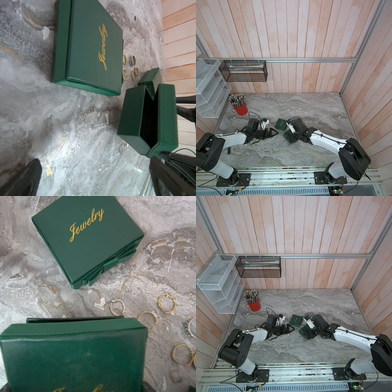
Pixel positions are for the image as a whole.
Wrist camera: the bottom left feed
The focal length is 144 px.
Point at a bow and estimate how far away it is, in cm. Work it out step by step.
Location: (111, 264)
Opposite edges: (75, 288), (137, 245)
Size in pixels = √((137 − 75)² + (288 − 245)²) = 75 px
Real size ≈ 7.5 cm
Distance from the camera = focal length × real size ÷ size in pixels = 144 × 7.5 ÷ 75 = 14.4 cm
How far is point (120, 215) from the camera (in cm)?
14.6
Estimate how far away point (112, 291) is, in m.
0.172
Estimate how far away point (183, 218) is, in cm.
17.6
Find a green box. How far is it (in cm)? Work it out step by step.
Location: (73, 370)
Opposite edges: (7, 377), (142, 377)
Size in pixels = 142 − 7 = 135 px
Real size ≈ 7.7 cm
Distance from the camera = focal length × real size ÷ size in pixels = 144 × 7.7 ÷ 135 = 8.2 cm
